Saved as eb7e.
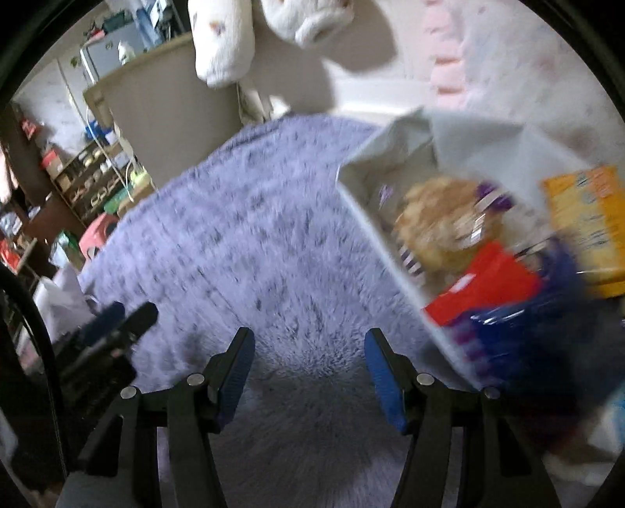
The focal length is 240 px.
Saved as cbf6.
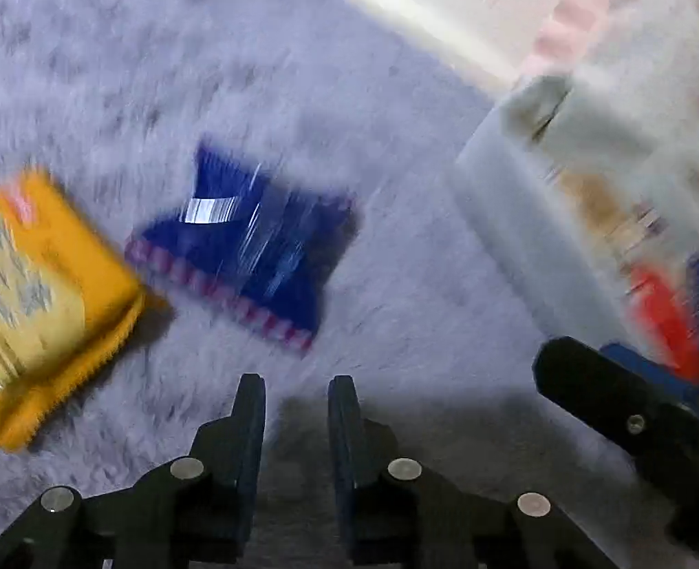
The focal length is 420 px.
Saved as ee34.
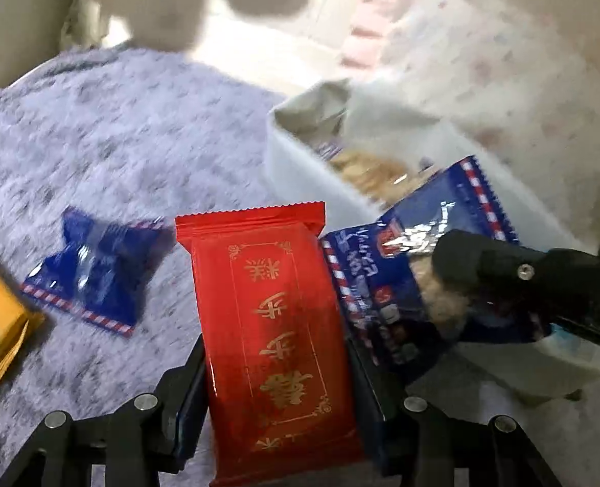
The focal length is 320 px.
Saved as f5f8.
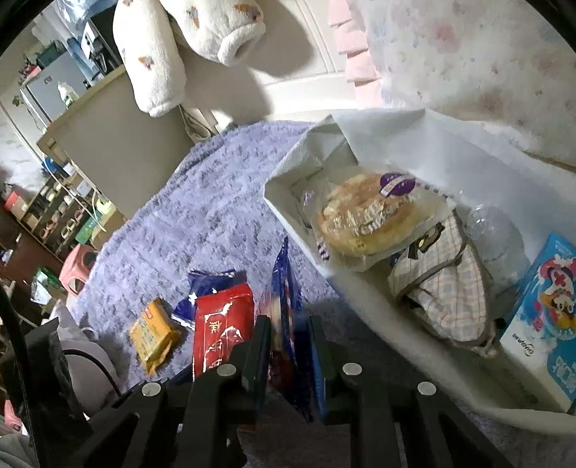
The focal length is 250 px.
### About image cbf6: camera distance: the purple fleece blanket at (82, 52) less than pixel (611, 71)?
yes

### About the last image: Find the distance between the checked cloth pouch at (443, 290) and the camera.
The camera is 12.1 centimetres from the checked cloth pouch at (443, 290).

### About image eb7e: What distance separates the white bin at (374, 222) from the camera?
14.6 centimetres.

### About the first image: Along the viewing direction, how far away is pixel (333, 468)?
Maybe 11.6 centimetres.

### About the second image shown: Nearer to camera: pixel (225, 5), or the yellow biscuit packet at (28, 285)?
The yellow biscuit packet at (28, 285) is nearer the lens.

